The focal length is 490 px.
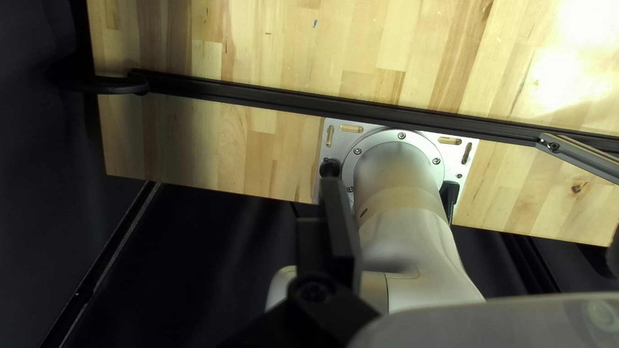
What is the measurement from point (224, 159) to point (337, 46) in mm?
206

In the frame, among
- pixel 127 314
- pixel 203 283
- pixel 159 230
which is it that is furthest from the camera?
pixel 159 230

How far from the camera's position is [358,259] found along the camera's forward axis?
4.34 inches

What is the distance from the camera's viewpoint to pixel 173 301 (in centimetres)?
78.6

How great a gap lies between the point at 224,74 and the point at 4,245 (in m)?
0.335

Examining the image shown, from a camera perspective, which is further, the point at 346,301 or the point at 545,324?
the point at 346,301

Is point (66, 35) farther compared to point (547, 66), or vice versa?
point (66, 35)

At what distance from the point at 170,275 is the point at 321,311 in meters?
0.779

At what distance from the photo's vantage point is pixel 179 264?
0.841 meters

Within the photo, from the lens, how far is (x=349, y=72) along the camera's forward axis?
1.877 feet

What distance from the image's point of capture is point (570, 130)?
59.3 centimetres

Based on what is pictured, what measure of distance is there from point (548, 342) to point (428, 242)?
0.348 metres

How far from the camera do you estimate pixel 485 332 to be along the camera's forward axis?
2.89 inches

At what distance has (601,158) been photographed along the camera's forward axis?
18.95 inches

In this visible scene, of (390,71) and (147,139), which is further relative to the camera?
(147,139)

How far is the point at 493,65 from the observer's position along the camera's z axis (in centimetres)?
55.9

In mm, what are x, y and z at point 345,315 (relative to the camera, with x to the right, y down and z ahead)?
(7, 28, 95)

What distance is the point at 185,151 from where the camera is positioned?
0.639 metres

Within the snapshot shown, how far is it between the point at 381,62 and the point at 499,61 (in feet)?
0.417

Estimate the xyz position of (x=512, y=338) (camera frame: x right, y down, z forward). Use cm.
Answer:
(3.0, 2.4, 7.2)

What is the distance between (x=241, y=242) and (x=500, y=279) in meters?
0.461

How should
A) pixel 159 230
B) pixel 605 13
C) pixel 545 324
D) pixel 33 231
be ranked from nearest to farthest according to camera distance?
pixel 545 324 < pixel 605 13 < pixel 33 231 < pixel 159 230

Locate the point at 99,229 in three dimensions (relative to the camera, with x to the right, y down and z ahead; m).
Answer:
(-0.355, 0.093, 0.800)
